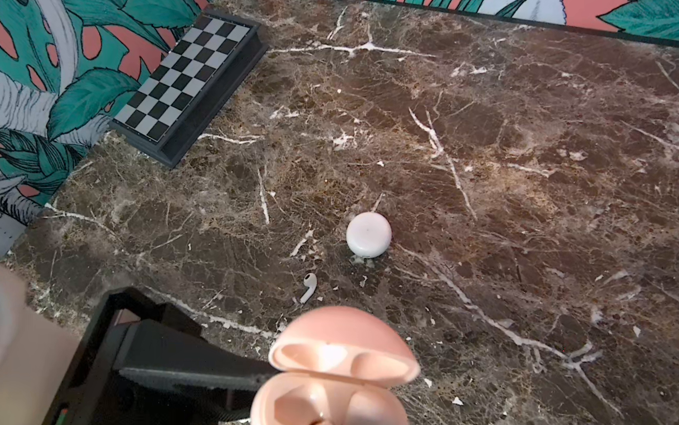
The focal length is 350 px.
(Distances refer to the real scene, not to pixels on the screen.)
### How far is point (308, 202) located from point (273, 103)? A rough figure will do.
It's about 18 centimeters.

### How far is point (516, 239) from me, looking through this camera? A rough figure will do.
Estimated at 37 centimeters.

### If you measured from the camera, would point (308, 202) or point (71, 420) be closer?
Point (71, 420) is nearer.

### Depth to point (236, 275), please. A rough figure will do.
Somewhere near 41 centimeters.

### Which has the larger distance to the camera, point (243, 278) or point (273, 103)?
Point (273, 103) lies farther out.

